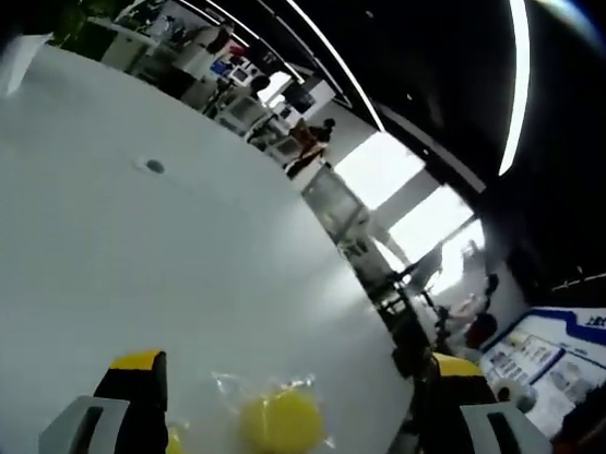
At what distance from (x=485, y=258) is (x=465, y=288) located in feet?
11.301

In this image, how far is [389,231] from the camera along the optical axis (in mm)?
4705

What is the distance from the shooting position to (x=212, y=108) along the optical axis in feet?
7.386

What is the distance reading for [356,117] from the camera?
238.00 inches

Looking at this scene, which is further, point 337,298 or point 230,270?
point 337,298

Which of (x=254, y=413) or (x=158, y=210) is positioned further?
(x=158, y=210)

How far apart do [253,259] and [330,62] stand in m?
5.939

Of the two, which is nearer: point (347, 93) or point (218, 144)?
point (218, 144)

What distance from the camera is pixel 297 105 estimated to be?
3317mm

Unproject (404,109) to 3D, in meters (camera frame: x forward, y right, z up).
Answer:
(4.050, 2.106, 2.489)

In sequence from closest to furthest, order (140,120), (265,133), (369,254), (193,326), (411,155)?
(193,326), (140,120), (369,254), (265,133), (411,155)

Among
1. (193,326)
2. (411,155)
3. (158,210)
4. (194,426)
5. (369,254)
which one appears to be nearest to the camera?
(194,426)

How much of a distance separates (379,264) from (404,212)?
3078mm

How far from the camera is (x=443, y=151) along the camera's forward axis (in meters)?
3.594

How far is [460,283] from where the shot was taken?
3435 mm

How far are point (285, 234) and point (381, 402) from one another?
45.6 cm

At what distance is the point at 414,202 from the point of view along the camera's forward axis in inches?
181.80

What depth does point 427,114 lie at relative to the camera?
3371 millimetres

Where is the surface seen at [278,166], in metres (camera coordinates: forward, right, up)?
(1.140, -0.120, 0.307)

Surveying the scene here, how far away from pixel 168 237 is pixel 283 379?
0.236m

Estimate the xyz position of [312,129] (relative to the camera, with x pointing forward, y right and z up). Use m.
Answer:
(2.816, 0.131, 1.271)

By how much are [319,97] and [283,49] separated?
6.616ft

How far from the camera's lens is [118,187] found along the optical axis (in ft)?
0.793
